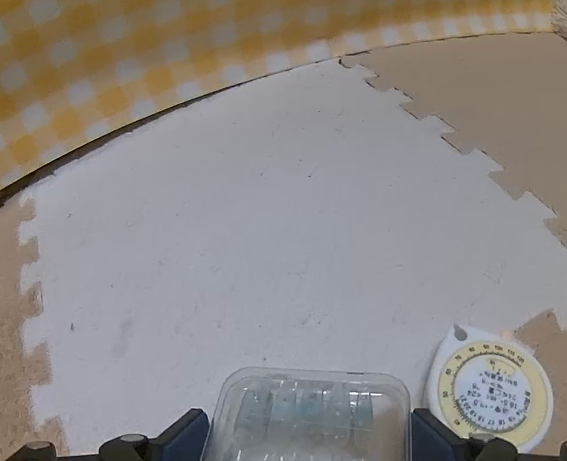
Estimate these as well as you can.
Relative to the camera, the surface at (348, 80) sits at a depth of thirty-four centimetres.
The scene depth at the surface at (410, 59) is thirty-six centimetres.
Along the camera's viewing axis, the surface at (361, 57) is thirty-seven centimetres out.
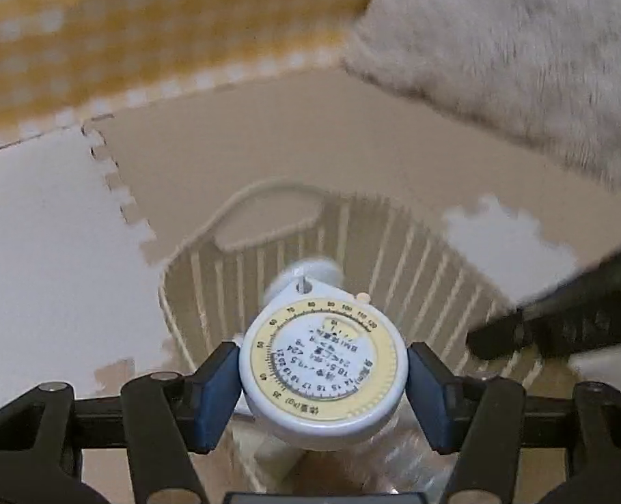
Relative to the camera, the surface at (458, 425) sits at a depth of ten centimetres.
The scene depth at the surface at (59, 358) is twenty-eight centimetres.
Along the camera's viewing axis, the surface at (218, 76) is fifty-three centimetres out.
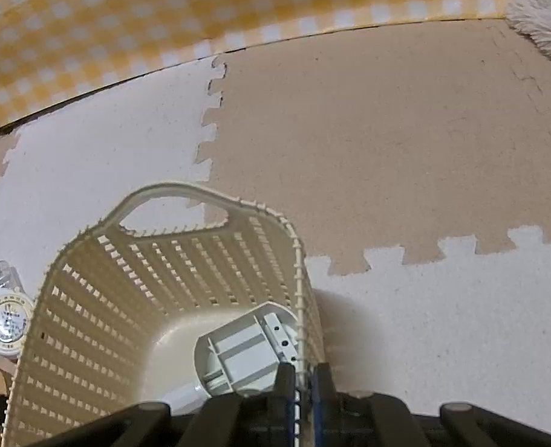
Relative to the camera, the surface at (201, 58) sits at a depth of forty-eight centimetres.
The scene depth at the surface at (228, 87) is forty-three centimetres.
Along the camera's viewing axis, the surface at (156, 208) is thirty-six centimetres out.
